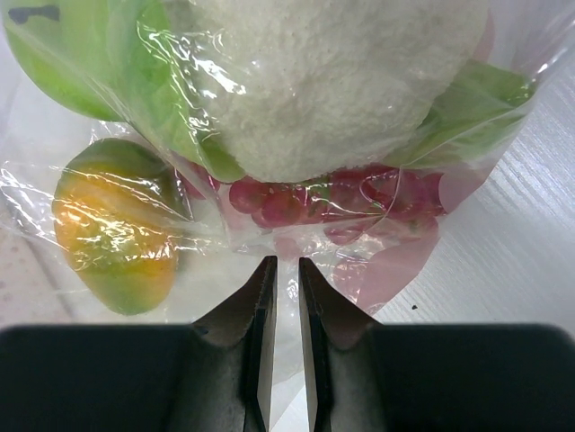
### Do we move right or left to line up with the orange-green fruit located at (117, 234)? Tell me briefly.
Confirmed: left.

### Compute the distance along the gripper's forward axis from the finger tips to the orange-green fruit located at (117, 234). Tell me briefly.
About 26 mm along the axis.

